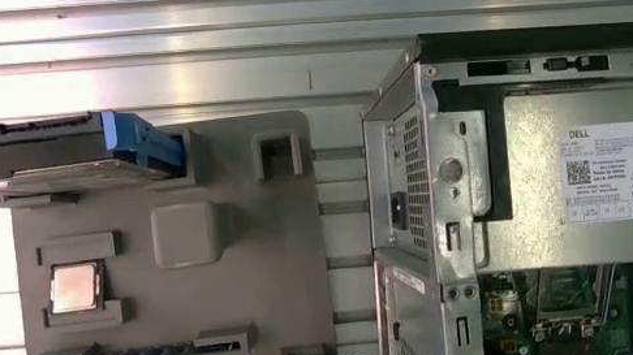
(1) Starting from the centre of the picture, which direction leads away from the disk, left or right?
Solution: right
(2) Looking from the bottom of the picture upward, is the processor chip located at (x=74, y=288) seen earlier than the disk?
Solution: yes
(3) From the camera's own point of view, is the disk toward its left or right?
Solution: left
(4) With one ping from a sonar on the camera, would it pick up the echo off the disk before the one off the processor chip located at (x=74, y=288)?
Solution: yes
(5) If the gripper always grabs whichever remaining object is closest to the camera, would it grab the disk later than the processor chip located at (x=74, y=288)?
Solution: no
